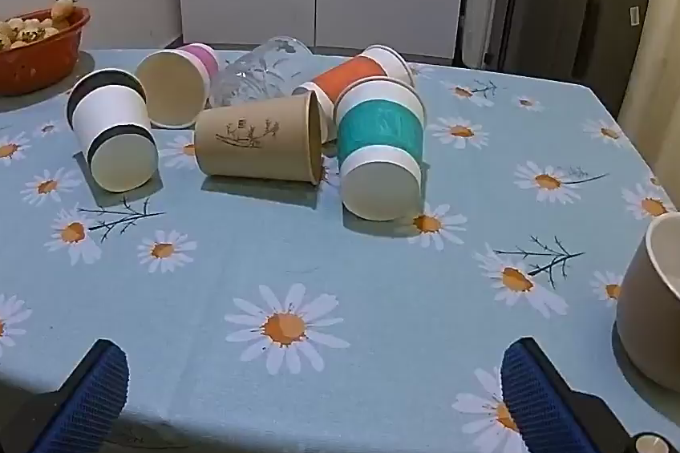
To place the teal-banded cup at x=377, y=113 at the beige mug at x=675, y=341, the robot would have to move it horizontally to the right in the image.
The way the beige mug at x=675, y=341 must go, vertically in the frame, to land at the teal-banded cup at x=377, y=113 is up.
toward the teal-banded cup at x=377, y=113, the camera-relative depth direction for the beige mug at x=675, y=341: farther
